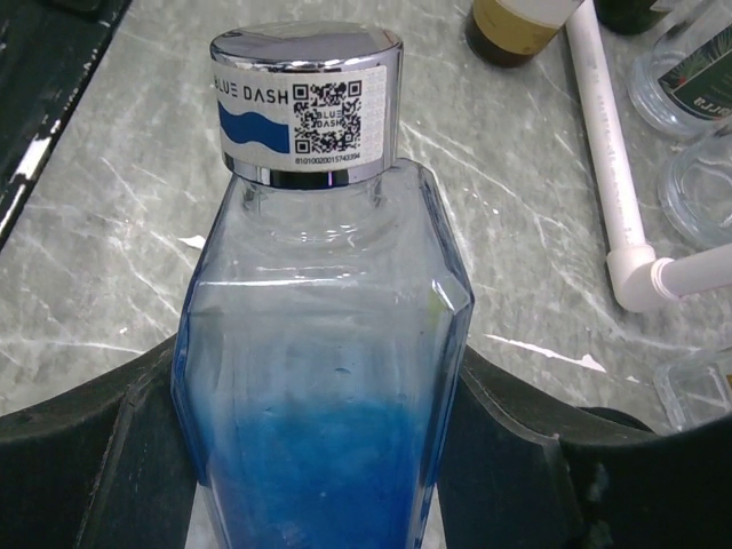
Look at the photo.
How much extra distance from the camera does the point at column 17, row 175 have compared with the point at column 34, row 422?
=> 24.4 cm.
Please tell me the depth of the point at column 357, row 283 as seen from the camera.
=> Depth: 8.7 cm.
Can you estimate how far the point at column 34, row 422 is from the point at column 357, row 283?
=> I get 5.5 cm.
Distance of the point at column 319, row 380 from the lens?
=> Approximately 9.0 cm.
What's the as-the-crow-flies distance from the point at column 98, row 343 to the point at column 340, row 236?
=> I'd say 27.1 cm.
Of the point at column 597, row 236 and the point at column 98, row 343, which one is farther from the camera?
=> It's the point at column 597, row 236.
